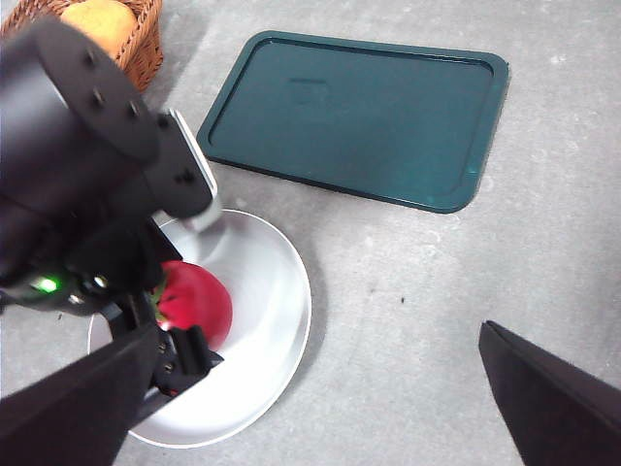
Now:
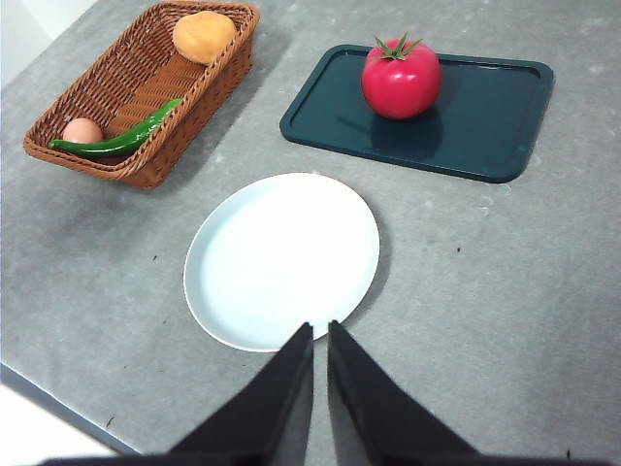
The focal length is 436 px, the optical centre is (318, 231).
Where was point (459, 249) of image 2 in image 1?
[403, 300]
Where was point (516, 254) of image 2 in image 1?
[466, 306]
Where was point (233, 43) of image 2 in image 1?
[130, 40]
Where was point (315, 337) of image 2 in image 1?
[241, 425]
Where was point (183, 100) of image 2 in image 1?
hidden
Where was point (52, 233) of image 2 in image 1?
out of view
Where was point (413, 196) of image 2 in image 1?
[352, 231]
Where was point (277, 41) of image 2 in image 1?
[192, 25]
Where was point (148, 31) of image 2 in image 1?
[34, 21]
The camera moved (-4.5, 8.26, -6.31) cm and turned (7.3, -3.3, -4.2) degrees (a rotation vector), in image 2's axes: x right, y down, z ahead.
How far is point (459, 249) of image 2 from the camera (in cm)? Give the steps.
In image 1: (403, 300)
Lens distortion: small
Corrected for the turn = (403, 300) rotated by (-7.3, 3.3, 4.2) degrees = (425, 367)
Shift in y = 367 − 249 = 118 px
Pixels from centre = 367 − 231 = 136 px
Depth = (focal length × move down − pixels from centre × move ahead) / shift = (436 × 8.26 − 136 × (-6.31)) / 118 = (3601.36 − (-858.16)) / 118 = 4459.52 / 118 = 37.8 cm
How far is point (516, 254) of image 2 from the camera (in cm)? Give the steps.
In image 1: (466, 306)
Lens distortion: small
Corrected for the turn = (466, 306) rotated by (-7.3, 3.3, 4.2) degrees = (492, 379)
Shift in y = 379 − 254 = 125 px
Pixels from centre = 379 − 231 = 148 px
Depth = (focal length × move down − pixels from centre × move ahead) / shift = (436 × 8.26 − 148 × (-6.31)) / 125 = (3601.36 − (-933.88)) / 125 = 4535.24 / 125 = 36.3 cm
